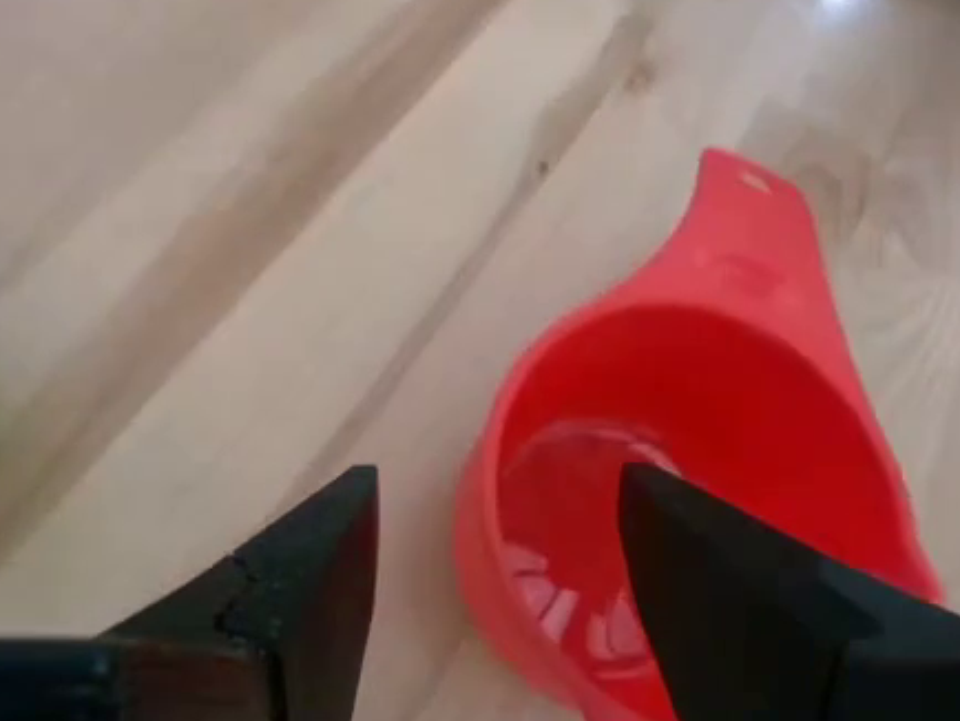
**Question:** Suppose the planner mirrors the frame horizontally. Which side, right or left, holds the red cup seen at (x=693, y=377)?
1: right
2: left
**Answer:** 2

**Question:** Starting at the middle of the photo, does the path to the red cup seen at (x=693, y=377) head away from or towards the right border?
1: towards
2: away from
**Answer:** 1

